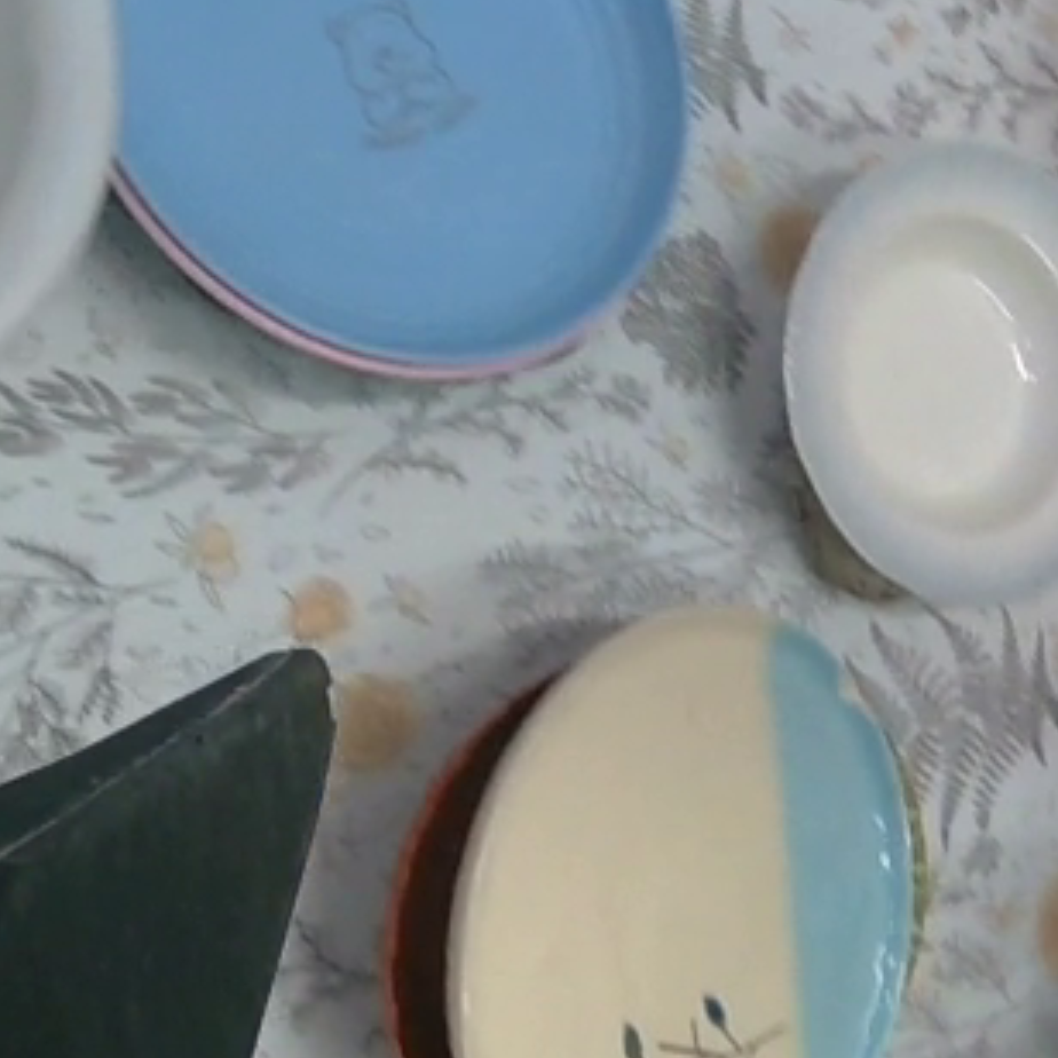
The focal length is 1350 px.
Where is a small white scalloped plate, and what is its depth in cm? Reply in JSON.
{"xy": [963, 372], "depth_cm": 55.7}
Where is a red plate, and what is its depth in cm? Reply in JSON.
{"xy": [431, 956], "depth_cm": 37.3}
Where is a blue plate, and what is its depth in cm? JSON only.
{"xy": [396, 29], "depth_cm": 42.5}
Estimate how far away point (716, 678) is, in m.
0.44
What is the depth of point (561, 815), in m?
0.39
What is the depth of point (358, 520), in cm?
43.4
